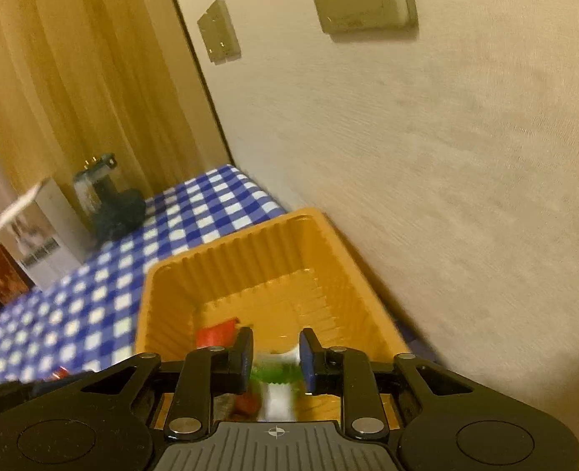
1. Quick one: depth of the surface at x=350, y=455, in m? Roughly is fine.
Roughly 0.05 m
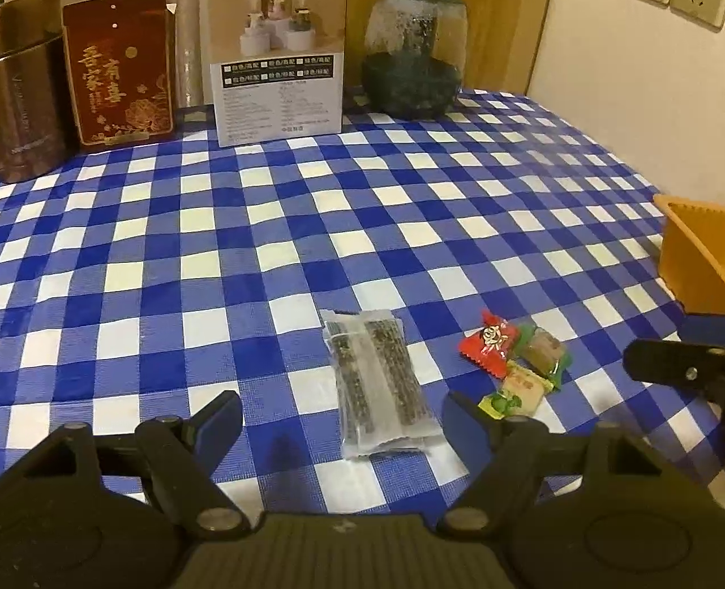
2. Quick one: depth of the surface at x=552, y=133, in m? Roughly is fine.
Roughly 0.53 m
